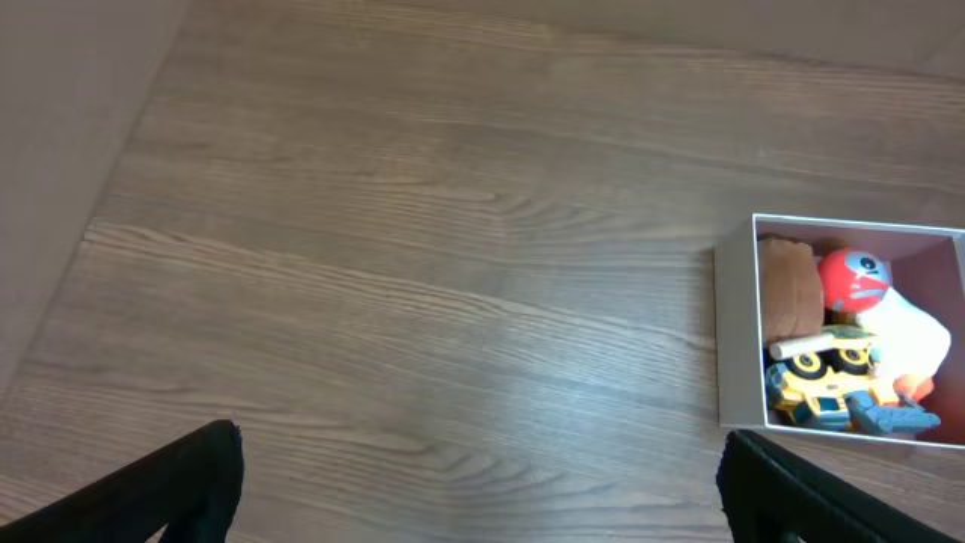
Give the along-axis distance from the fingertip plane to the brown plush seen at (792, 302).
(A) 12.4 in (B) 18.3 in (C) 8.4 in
A
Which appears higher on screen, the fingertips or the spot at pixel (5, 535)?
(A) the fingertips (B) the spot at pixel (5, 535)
A
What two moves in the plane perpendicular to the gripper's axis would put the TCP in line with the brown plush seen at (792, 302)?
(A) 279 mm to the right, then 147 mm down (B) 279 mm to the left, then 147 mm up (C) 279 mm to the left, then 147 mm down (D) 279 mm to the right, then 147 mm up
A
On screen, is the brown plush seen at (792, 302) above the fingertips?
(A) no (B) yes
B
